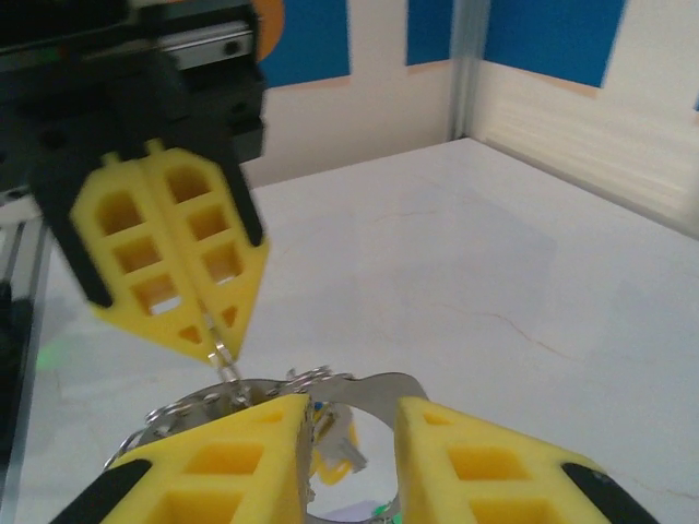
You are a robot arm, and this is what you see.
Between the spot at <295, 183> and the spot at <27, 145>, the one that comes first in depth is the spot at <27, 145>.
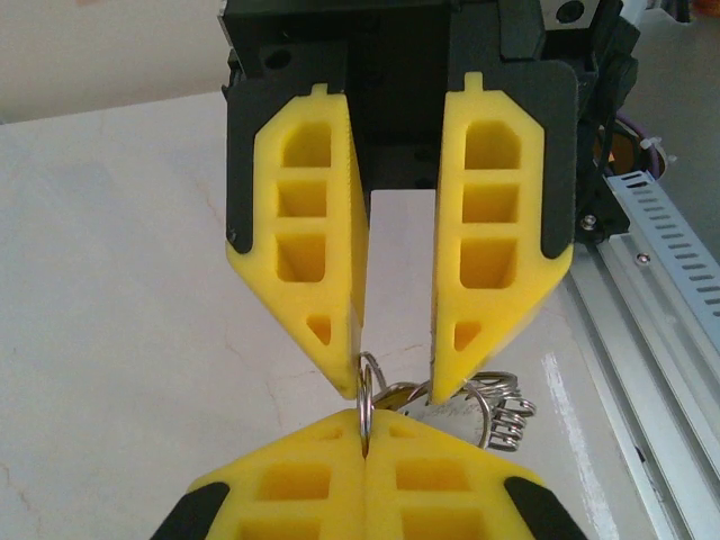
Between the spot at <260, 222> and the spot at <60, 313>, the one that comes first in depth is the spot at <260, 222>.
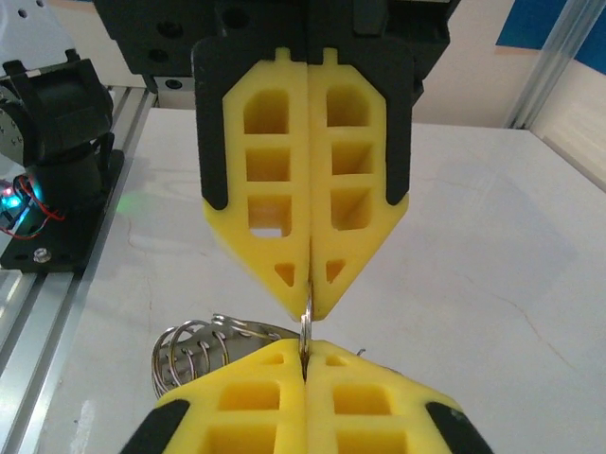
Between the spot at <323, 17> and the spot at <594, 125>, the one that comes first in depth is the spot at <323, 17>.
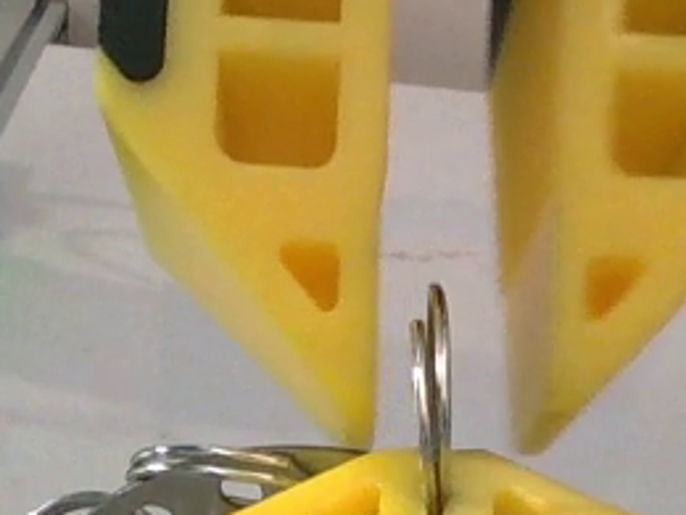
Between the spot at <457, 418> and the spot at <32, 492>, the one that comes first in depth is the spot at <32, 492>.
